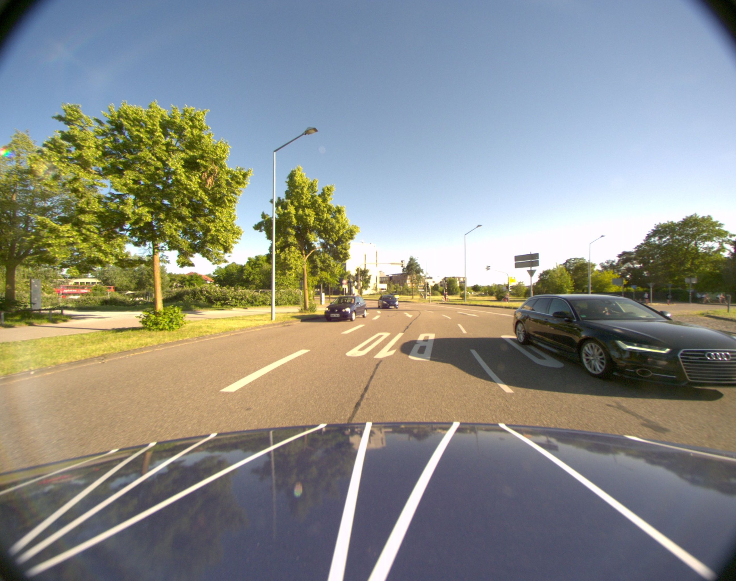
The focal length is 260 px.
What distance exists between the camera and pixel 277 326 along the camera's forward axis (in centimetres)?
1286

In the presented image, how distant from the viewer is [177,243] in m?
8.88

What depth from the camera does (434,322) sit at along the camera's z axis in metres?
14.6

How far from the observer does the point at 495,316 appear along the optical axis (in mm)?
18043

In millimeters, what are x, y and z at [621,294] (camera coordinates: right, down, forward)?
(70806, 366, 72622)

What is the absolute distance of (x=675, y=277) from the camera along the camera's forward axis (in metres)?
66.3

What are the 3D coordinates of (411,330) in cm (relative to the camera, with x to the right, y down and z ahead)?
(191, 166, 1164)

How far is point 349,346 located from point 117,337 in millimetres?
8413

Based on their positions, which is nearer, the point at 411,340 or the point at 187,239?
the point at 411,340

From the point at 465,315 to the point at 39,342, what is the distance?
20595mm

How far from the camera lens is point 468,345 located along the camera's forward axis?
8067 mm

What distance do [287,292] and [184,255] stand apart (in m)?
19.6

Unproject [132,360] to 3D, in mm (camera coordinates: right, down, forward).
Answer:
(-6159, 1751, 6709)

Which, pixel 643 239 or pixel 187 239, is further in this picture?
pixel 643 239

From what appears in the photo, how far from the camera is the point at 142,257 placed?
1104 centimetres

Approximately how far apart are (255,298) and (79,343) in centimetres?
1982

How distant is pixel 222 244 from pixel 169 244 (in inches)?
68.9

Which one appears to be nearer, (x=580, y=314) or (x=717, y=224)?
(x=580, y=314)

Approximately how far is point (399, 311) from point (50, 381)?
20973mm

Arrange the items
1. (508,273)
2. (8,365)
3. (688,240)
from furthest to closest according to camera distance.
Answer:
(688,240) → (508,273) → (8,365)

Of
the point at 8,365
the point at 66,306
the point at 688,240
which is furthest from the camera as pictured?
the point at 688,240

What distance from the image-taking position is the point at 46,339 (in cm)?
900

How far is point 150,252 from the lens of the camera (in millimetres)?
11051
